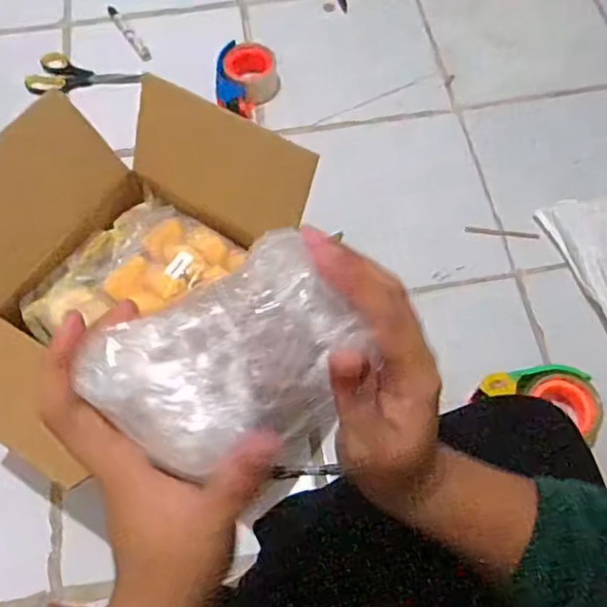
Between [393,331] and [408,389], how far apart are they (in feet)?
0.091

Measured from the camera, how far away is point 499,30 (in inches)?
44.73

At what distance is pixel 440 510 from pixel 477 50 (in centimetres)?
108.1

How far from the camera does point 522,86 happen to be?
1153mm

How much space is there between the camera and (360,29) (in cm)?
110.9

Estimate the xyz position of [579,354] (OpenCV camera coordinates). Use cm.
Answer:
(37.5, 7.1, 77.8)

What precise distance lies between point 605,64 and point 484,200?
434 mm

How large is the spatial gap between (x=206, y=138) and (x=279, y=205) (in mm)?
104

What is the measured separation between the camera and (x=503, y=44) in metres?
1.142

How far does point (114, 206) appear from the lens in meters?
0.699

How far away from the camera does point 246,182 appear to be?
25.29 inches

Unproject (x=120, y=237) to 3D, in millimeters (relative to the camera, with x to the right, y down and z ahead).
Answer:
(-205, -72, 684)

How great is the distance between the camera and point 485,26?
1.147 meters

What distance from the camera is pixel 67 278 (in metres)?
0.647

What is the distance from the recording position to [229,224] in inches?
26.33

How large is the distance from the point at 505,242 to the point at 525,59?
50.4 cm

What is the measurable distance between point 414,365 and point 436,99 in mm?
941

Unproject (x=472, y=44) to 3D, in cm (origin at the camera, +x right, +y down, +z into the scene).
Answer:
(33.8, -50.4, 117.7)
